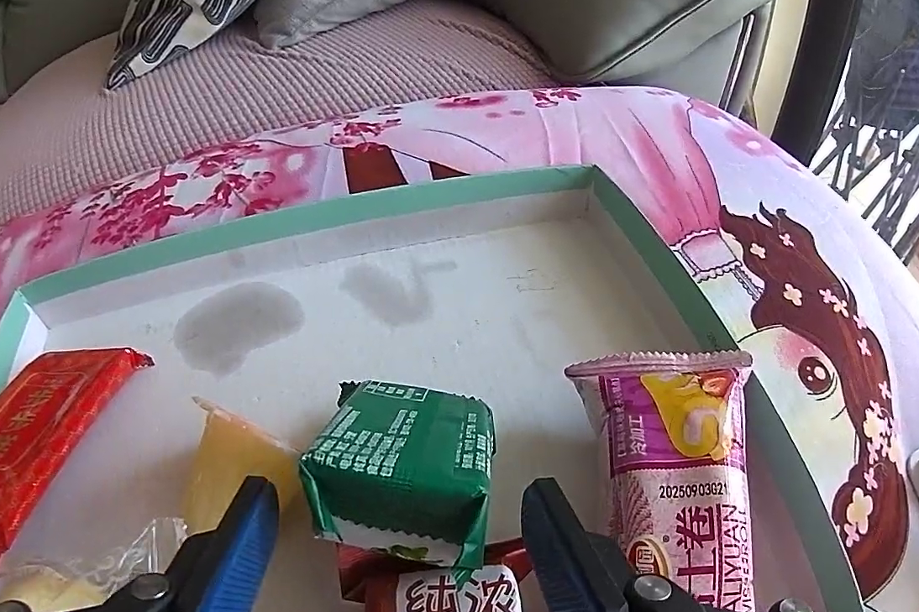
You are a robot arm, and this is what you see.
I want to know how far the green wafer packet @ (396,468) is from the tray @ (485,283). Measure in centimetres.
12.8 cm
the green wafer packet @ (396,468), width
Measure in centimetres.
3.9 cm
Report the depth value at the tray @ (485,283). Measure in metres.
0.218 m
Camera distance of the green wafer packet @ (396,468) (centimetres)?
10.8 cm
